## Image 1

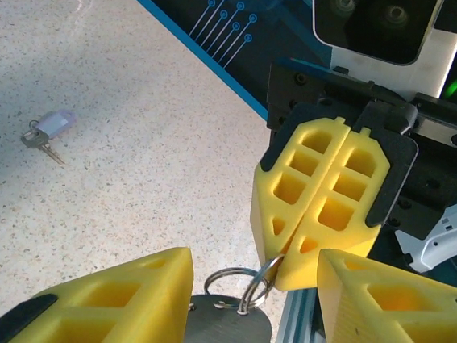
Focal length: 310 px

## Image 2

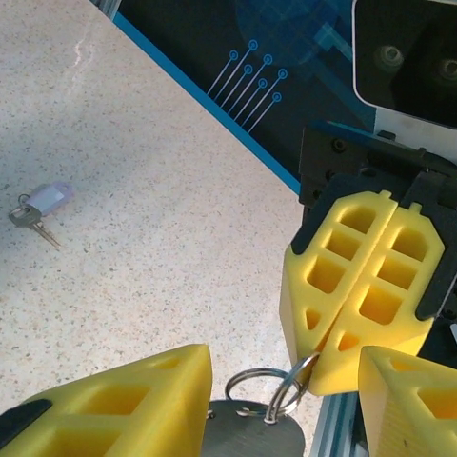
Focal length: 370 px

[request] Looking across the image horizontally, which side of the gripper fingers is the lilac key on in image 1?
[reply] Left
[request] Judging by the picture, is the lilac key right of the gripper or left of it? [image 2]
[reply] Left
